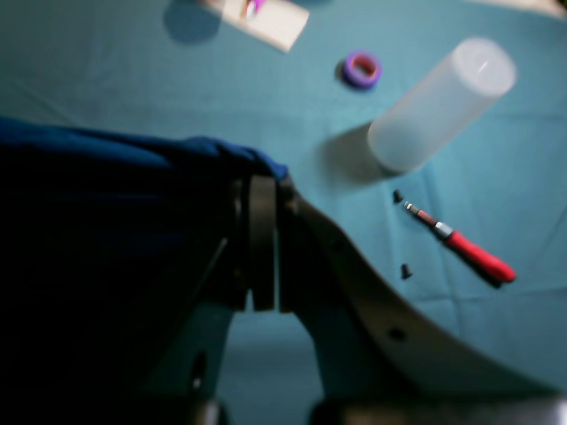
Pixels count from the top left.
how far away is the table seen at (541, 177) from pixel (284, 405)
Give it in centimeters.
47.2 cm

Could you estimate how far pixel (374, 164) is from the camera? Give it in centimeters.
39.0 cm

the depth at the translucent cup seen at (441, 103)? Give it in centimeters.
30.2 cm

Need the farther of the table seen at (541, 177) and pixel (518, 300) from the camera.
the table seen at (541, 177)

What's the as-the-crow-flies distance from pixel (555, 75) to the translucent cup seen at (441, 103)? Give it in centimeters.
47.0 cm

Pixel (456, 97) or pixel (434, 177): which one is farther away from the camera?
pixel (434, 177)

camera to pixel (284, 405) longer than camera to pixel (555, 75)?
no

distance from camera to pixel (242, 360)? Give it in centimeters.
27.3 cm

